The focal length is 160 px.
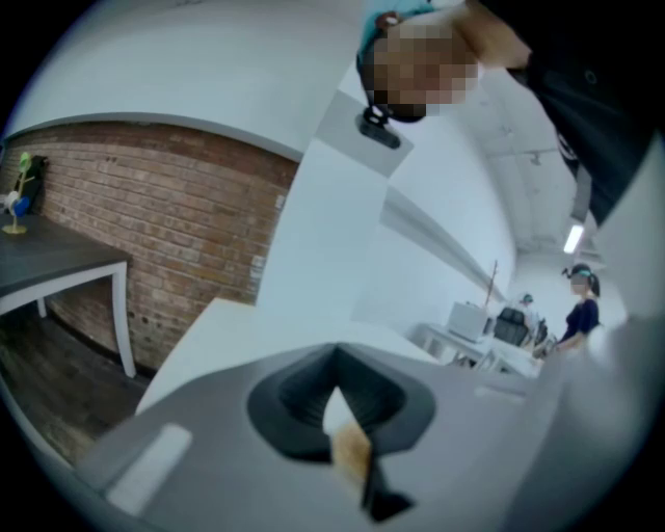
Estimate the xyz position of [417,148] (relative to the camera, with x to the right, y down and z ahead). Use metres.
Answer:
(0.533, -0.755, 0.793)

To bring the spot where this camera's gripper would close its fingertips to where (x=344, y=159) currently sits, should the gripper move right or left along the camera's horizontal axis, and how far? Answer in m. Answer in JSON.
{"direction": "right", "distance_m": 0.036}

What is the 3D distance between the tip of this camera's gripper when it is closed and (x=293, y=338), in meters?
0.365

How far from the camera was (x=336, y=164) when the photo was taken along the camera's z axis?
0.562 m

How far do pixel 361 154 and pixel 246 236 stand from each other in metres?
0.606

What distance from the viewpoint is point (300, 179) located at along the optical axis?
0.522 meters

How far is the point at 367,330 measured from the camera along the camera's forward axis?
643 mm

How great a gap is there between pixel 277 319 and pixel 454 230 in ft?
4.364

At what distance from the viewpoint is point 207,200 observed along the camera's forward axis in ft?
1.778

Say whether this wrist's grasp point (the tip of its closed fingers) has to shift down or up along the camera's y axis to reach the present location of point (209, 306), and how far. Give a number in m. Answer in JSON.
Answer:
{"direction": "down", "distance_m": 0.067}

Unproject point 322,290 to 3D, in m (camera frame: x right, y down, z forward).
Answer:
(-0.044, 0.097, 0.617)

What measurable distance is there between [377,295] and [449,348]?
160.9 cm

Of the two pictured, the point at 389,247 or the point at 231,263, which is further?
the point at 389,247

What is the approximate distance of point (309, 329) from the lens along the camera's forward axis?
0.500m

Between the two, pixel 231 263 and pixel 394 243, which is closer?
pixel 231 263

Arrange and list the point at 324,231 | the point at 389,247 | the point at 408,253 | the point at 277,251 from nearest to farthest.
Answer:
the point at 277,251 → the point at 324,231 → the point at 389,247 → the point at 408,253

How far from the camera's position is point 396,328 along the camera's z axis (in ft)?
3.590

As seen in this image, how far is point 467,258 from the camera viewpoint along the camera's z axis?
131.2 cm

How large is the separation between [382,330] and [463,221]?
1.198m

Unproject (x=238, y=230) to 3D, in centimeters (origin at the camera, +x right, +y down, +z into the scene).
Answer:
(-41.7, -15.8, 61.9)

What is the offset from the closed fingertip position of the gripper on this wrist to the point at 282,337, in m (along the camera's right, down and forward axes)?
(-0.151, 0.145, 0.293)

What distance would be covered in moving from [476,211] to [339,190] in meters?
1.583

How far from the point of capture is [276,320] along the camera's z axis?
48.4 centimetres

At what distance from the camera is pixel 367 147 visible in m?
0.547

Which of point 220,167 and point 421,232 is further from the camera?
point 421,232

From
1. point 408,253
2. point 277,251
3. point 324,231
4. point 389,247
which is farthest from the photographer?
point 408,253

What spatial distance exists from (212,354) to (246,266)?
47.9cm
